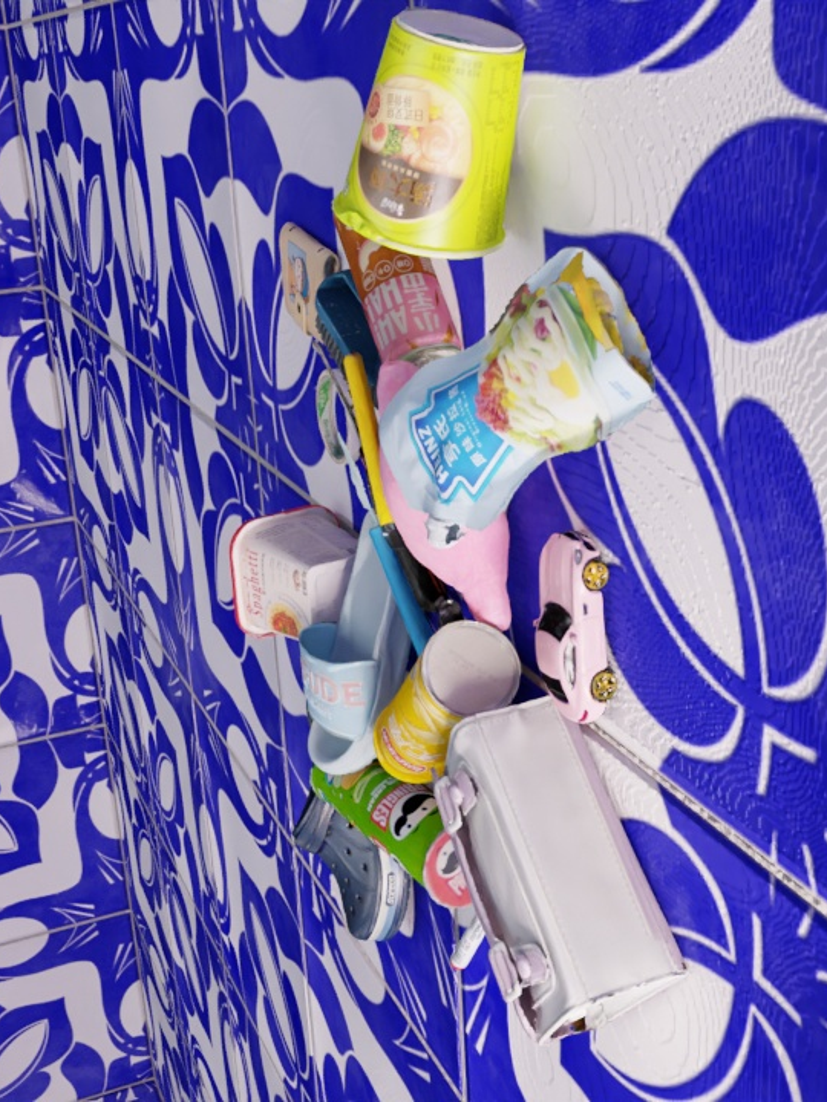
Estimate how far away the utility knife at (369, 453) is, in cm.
102.3
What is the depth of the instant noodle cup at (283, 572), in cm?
127.9
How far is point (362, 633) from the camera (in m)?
1.140
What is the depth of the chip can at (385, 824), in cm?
117.9
